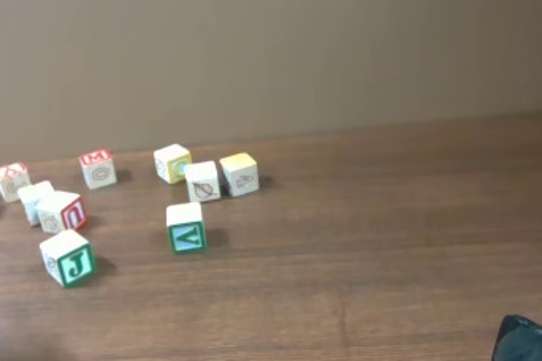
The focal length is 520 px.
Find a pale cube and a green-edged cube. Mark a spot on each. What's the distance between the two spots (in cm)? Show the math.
Pale cube: pixel (238, 165), depth ≈ 51.4 cm
Green-edged cube: pixel (184, 222), depth ≈ 43.1 cm
Difference in the image plane ≈ 6.3 cm
Depth difference = 51.4 − 43.1 = 8.3 cm
Distance = √(difference in the image plane² + depth difference²) = √(6.3² + 8.3²) = 10.4 cm
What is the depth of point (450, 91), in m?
0.63
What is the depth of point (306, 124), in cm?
64.2
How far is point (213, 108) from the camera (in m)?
0.63
